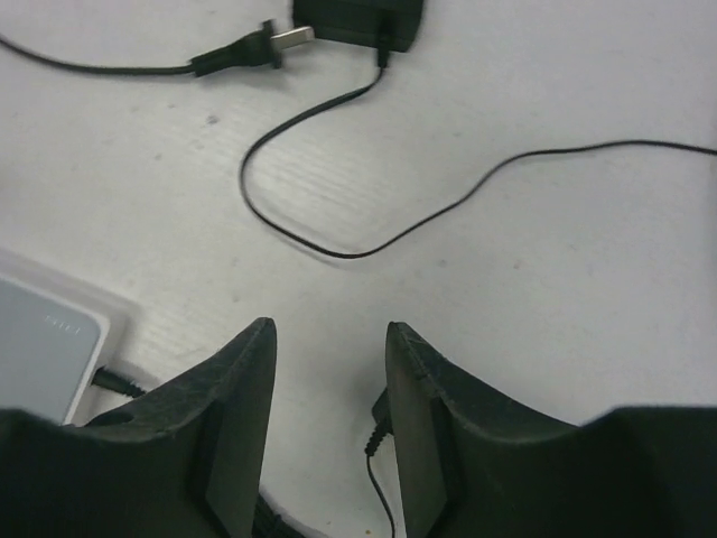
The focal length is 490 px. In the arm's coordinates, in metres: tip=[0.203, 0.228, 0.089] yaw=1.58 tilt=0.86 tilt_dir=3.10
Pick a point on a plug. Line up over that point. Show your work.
Plug: pixel (258, 49)
Spot straight below the gripper: (323, 303)
Error right in the picture: about -0.029 m
Error up in the picture: about 0.114 m
Picture right, in the arm's axes = (cos(yaw), sin(yaw)) = (cos(1.58), sin(1.58)) = (-0.009, 1.000)
Picture up, in the arm's axes = (-sin(yaw), cos(yaw)) = (-1.000, -0.009)
Move = error right * picture right + error up * picture up = -0.029 * (-0.009, 1.000) + 0.114 * (-1.000, -0.009) = (-0.114, -0.030) m
New position = tip + move = (0.203, 0.228) + (-0.114, -0.030) = (0.089, 0.198) m
Length of the move = sqrt((-0.114)^2 + (-0.030)^2) = 0.118 m
Lined up before the move (within 0.02 m)? 0.118 >= 0.02, so no
